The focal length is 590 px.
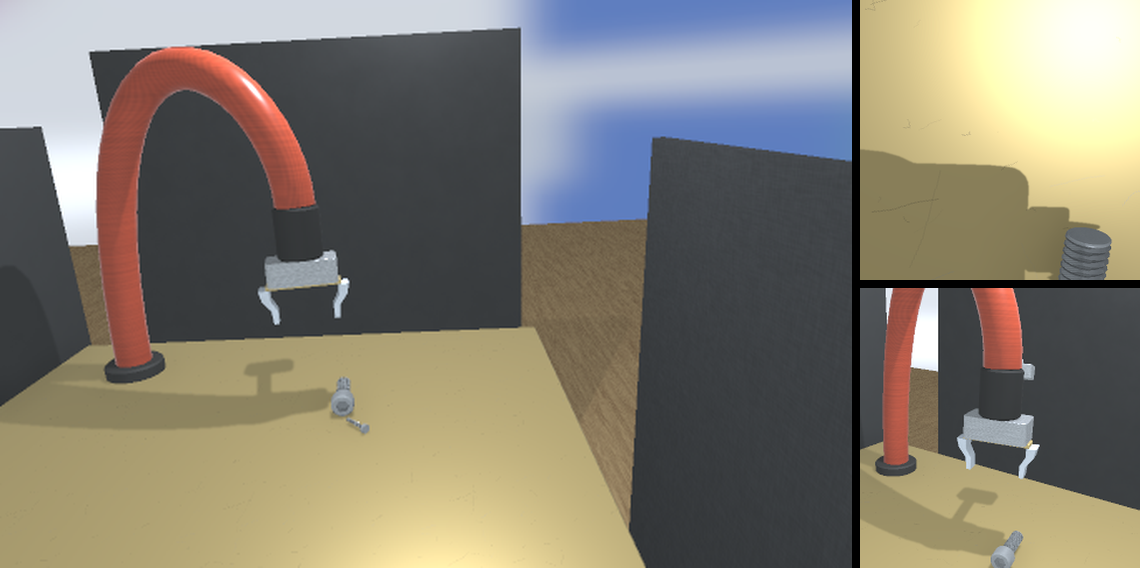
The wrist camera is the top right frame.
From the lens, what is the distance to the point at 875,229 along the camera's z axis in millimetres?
263

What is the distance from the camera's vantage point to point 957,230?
10.37 inches

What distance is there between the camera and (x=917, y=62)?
246 millimetres

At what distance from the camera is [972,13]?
0.241 meters

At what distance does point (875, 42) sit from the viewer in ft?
0.799

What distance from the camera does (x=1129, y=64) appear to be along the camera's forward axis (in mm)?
246

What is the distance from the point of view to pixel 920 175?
0.257 meters

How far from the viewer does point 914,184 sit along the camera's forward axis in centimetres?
25.8

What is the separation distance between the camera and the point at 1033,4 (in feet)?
0.788
